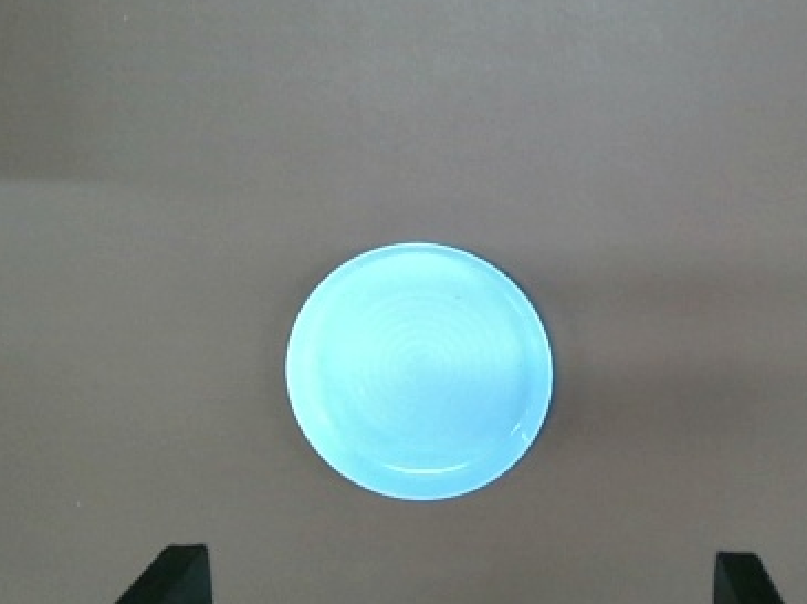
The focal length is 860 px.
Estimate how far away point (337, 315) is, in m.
0.61
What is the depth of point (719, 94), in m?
0.58
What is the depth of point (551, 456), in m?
0.62
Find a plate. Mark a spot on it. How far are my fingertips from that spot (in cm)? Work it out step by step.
Where the fingertips would meet: at (471, 573), depth ≈ 16.4 cm
Plate: at (416, 348), depth ≈ 61.2 cm
Forward = object depth - fingertip depth = 61.2 - 16.4 = 44.8 cm
Right of the fingertips ≈ -6.8 cm
Down from the fingertips ≈ 0.2 cm
Straight-line distance = √(forward² + right² + down²) = √(44.8² + (-6.8)² + 0.2²) = 45.3 cm
